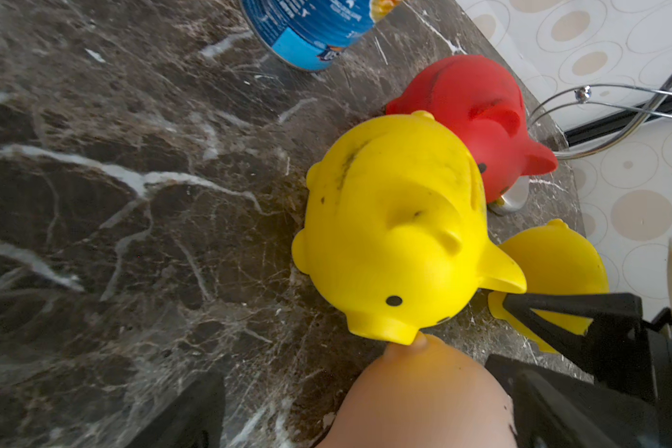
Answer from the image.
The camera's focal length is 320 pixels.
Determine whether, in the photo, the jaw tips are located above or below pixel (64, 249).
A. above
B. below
B
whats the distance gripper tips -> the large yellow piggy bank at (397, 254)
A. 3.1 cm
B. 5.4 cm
B
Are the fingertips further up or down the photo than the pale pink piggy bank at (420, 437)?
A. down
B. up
B
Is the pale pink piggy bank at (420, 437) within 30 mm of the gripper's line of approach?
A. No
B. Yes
A
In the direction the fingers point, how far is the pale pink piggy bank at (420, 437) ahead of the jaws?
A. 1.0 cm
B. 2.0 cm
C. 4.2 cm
B
